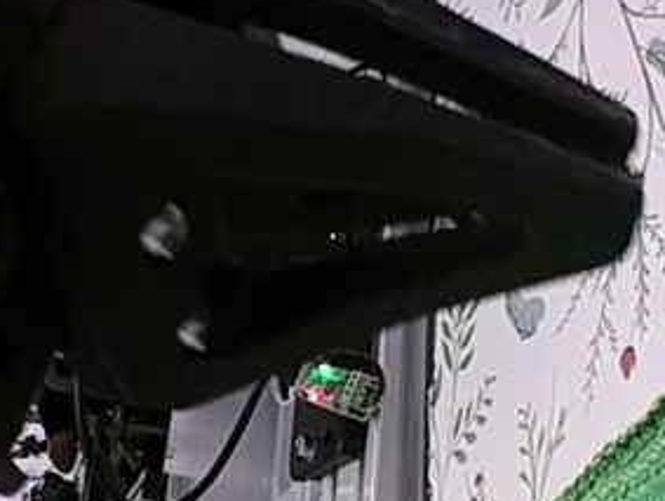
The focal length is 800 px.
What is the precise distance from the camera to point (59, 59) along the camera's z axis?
0.086m

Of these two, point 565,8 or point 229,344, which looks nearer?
point 229,344

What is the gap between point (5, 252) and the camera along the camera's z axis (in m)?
0.087

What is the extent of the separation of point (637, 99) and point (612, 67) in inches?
0.79

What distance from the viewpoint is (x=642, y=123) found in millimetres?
192

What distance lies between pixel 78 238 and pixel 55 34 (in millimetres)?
25

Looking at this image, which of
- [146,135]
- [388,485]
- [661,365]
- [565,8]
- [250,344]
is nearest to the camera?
[146,135]

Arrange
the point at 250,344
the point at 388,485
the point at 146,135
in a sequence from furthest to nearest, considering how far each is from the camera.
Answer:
the point at 388,485 > the point at 250,344 > the point at 146,135

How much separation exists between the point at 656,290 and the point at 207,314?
0.108 metres

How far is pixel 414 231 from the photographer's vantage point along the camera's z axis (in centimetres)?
12.0

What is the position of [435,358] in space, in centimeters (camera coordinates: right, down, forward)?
(3.6, 3.8, 27.6)

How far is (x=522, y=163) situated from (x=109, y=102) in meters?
0.050

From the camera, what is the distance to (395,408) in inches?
11.49

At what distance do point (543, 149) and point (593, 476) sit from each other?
0.254 ft

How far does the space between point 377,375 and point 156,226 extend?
0.215 metres

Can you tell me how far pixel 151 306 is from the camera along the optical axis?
108 millimetres

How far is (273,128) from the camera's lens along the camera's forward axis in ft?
0.295

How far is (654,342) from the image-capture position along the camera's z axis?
169 mm

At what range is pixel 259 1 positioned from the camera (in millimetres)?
106

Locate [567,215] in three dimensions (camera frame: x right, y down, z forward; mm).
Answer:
(31, -5, 101)

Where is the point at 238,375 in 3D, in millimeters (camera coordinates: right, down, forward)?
(-15, 19, 122)

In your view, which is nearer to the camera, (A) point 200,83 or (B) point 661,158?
(A) point 200,83

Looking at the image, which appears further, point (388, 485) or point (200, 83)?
point (388, 485)
